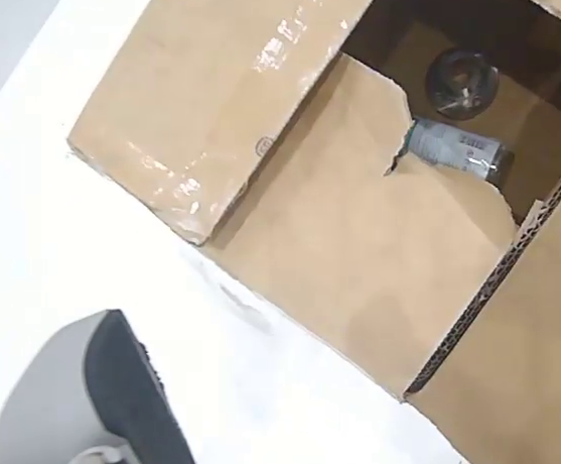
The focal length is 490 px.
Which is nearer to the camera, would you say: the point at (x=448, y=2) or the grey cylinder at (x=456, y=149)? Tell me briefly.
That's the grey cylinder at (x=456, y=149).
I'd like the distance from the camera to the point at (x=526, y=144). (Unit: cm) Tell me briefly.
Roughly 35.6 centimetres.
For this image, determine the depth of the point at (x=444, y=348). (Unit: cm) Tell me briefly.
About 20.5 centimetres from the camera.
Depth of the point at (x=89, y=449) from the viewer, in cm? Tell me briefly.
That's 8.0 centimetres.
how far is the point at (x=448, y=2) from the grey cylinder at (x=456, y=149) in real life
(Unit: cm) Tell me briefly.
13.6 centimetres or so.
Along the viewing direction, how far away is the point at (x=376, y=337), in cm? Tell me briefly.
The camera is 21.2 centimetres from the point at (x=376, y=337).
